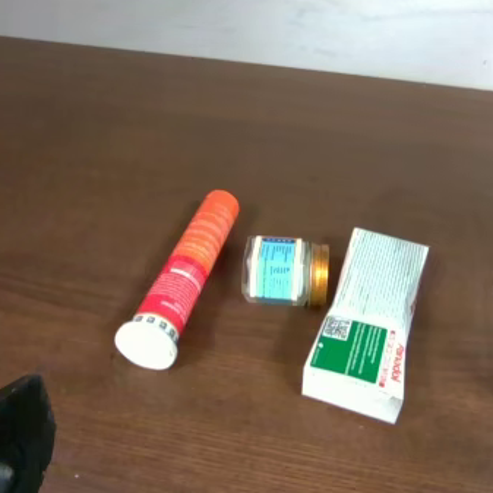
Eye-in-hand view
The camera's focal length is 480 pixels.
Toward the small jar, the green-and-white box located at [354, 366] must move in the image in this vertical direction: up.
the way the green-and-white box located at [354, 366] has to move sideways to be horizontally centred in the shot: left.
